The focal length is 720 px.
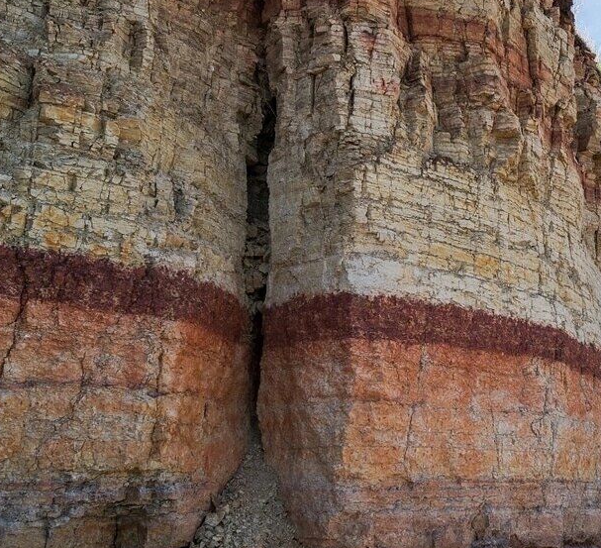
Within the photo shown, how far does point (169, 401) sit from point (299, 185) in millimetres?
3169

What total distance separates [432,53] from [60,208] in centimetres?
576

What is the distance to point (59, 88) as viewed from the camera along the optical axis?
8.21m

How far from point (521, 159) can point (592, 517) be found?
205 inches

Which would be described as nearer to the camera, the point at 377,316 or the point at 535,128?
the point at 377,316

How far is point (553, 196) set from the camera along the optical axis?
437 inches

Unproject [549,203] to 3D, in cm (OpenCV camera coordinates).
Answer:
(382, -108, 1095)

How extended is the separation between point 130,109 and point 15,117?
1246 millimetres

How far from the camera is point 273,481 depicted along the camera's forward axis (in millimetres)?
8806

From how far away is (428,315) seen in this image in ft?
28.4

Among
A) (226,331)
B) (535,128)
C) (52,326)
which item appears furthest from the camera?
(535,128)

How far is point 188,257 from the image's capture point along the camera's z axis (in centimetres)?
851

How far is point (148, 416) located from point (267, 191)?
12.6ft

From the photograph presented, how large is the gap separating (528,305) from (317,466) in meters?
3.62

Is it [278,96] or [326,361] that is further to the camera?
[278,96]

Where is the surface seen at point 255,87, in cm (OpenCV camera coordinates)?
(-64, -268, 1036)

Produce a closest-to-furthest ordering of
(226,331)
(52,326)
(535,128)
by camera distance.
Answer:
(52,326), (226,331), (535,128)

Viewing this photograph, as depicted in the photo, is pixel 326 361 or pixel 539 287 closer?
pixel 326 361

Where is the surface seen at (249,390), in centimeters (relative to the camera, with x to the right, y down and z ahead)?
(-66, 151, 942)

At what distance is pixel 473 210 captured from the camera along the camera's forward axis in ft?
31.3

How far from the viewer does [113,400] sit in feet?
25.2

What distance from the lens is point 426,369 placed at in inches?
335

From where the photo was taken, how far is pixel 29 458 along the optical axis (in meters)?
7.28
